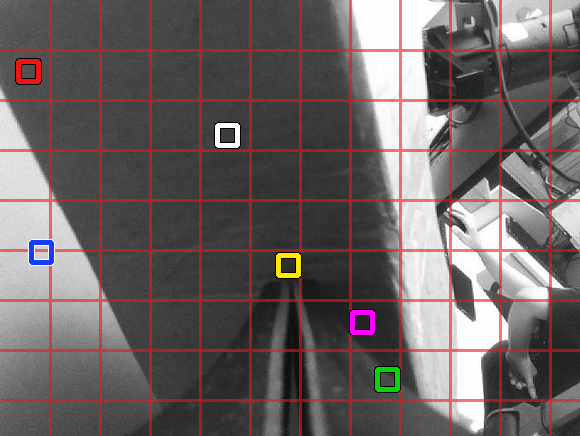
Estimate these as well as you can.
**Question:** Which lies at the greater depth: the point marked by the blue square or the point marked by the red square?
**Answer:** The point marked by the blue square.

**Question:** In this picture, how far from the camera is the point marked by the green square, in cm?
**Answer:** Around 7.3 centimeters.

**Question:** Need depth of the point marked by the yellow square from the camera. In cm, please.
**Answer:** Around 11.8 centimeters.

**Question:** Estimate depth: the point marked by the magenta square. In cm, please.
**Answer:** Around 12.0 centimeters.

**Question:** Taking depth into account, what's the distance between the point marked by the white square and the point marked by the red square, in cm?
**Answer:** Around 5.5 centimeters.

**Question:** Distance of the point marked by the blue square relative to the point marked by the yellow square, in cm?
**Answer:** Around 36.3 centimeters.

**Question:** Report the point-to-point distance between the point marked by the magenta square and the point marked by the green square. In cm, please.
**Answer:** Around 4.7 centimeters.

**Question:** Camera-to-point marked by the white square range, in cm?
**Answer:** Around 10.7 centimeters.

